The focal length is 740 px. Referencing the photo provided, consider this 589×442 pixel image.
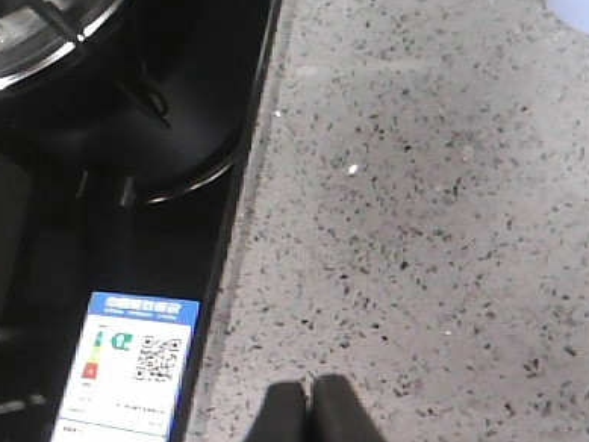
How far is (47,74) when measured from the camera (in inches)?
13.03

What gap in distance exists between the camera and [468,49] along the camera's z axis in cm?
26.4

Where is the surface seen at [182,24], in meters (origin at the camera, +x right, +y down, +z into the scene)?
(-0.047, -0.083, 0.316)

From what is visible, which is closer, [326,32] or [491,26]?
[491,26]

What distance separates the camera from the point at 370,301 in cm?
24.3

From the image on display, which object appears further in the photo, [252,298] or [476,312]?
[252,298]

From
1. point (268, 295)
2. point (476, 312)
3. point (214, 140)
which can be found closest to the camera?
point (476, 312)

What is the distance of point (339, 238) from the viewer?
0.838 feet

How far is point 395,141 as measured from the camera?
26.1 cm

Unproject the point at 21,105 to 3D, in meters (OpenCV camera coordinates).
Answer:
(-0.120, -0.051, 0.333)

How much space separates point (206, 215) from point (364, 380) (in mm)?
87

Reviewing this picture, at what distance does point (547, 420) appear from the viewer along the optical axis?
0.21 meters

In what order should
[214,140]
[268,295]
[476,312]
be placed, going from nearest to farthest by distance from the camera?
[476,312] → [268,295] → [214,140]

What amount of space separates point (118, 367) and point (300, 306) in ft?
0.23

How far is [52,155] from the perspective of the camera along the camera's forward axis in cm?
31.4

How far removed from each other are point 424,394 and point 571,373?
0.141ft

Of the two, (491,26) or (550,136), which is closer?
(550,136)

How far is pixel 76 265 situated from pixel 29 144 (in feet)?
0.22

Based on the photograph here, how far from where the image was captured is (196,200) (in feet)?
0.92

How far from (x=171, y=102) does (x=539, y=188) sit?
0.491 feet

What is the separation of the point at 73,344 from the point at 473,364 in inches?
5.68

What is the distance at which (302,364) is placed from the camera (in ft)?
0.80

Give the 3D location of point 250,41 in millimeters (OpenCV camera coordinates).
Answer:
(-18, -72, 300)
